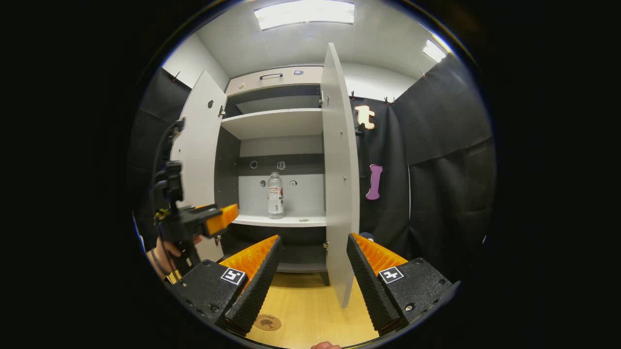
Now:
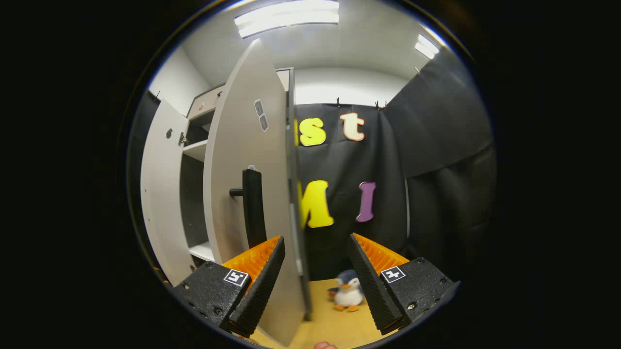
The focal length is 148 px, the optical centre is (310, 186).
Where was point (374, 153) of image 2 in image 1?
[383, 141]
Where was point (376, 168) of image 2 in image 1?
[384, 155]
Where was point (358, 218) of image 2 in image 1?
[367, 195]
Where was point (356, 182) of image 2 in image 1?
[366, 165]
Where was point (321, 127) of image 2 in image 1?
hidden
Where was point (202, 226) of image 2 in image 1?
[229, 194]
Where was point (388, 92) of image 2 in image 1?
[397, 89]
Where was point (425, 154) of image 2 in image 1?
[426, 145]
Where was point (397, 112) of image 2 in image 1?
[403, 107]
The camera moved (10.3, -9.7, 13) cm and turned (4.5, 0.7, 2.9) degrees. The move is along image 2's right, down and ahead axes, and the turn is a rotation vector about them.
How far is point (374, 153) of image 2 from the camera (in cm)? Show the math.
Same point in image 1: (383, 141)
Lens distortion: too large to triangulate
Depth ≈ 95.1 cm
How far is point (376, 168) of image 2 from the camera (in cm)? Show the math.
Same point in image 1: (384, 155)
Lens distortion: too large to triangulate
Depth ≈ 95.5 cm
